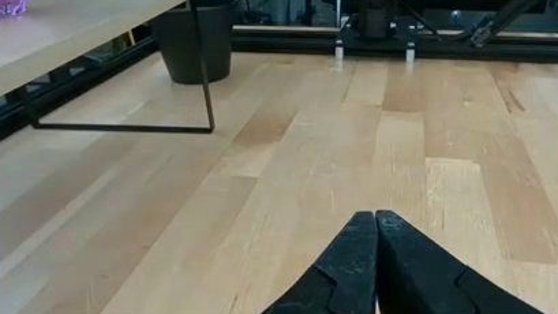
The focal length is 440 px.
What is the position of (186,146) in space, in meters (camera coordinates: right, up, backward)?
(-0.090, 0.010, -0.448)

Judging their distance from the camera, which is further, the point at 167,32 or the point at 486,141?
the point at 167,32

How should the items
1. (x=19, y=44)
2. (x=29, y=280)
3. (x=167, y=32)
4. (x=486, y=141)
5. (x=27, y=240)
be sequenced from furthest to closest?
(x=167, y=32) → (x=486, y=141) → (x=27, y=240) → (x=29, y=280) → (x=19, y=44)

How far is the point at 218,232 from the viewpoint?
325mm

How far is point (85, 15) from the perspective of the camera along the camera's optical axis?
29.1 centimetres

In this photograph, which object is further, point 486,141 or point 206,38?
point 206,38

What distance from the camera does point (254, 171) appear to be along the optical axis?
39.8 centimetres

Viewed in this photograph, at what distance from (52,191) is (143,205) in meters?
0.09

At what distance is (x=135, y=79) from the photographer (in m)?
0.63

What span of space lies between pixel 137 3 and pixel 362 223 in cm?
28.4

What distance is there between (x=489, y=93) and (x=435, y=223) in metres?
0.28

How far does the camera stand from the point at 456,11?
0.90 metres

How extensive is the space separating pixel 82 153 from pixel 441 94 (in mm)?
406

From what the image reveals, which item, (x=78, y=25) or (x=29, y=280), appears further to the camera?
(x=29, y=280)

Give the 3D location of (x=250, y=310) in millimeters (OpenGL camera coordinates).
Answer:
(-16, -89, -260)

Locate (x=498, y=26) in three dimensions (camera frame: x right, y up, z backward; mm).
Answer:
(318, 189, -608)

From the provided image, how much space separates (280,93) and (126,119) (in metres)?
0.18

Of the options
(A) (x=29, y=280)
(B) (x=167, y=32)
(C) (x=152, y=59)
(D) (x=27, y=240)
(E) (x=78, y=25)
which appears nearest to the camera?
(E) (x=78, y=25)

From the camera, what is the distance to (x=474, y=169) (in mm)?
373

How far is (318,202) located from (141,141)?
212 millimetres

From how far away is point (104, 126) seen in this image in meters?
0.50

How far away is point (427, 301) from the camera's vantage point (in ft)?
0.20

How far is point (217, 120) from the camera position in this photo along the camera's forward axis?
49.7cm
